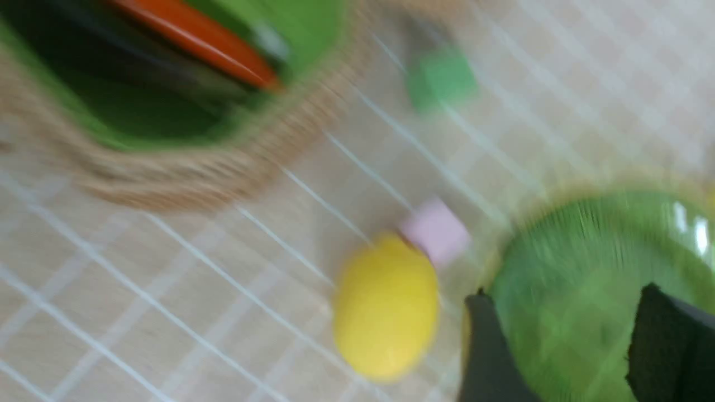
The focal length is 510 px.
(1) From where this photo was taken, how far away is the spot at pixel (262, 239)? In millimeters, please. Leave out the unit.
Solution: 344
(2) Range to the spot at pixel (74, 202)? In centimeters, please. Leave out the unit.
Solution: 32.1
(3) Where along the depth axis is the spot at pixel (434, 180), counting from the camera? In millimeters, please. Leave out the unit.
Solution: 376
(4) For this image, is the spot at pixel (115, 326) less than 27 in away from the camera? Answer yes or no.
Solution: yes
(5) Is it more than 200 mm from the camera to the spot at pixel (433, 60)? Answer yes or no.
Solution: yes
